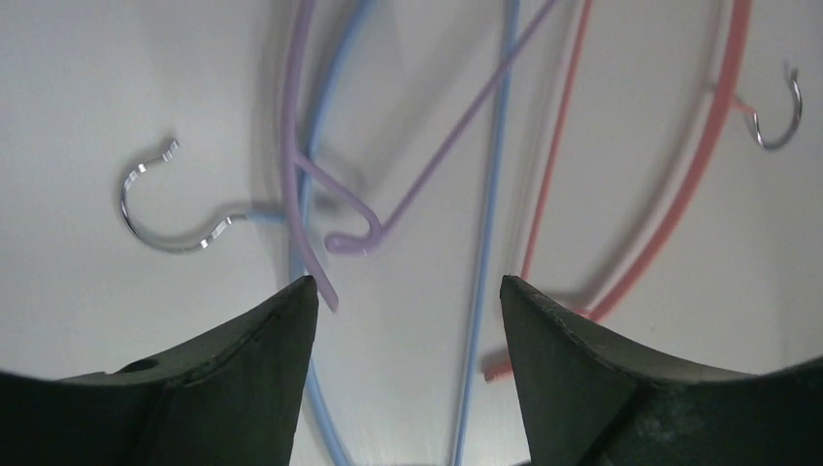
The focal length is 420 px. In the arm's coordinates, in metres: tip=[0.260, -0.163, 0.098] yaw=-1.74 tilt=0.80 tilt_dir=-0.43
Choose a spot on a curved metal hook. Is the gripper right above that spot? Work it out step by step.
Curved metal hook: pixel (773, 145)
Where the gripper would land: (369, 248)
Error right in the image ≈ 0.296 m
Error up in the image ≈ 0.065 m
Image right, in the arm's axes = (cos(yaw), sin(yaw)) = (cos(-1.74), sin(-1.74)) = (-0.168, -0.986)
Image up, in the arm's axes = (-sin(yaw), cos(yaw)) = (0.986, -0.168)
Move = error right × image right + error up × image up = 0.296 × (-0.168, -0.986) + 0.065 × (0.986, -0.168) = (0.014, -0.303) m
Target = tip + move = (0.260, -0.163) + (0.014, -0.303) = (0.274, -0.466) m
Length of the move = √(0.014² + (-0.303)²) = 0.303 m
Lined up (within 0.02 m)? 0.303 ≥ 0.02, so no
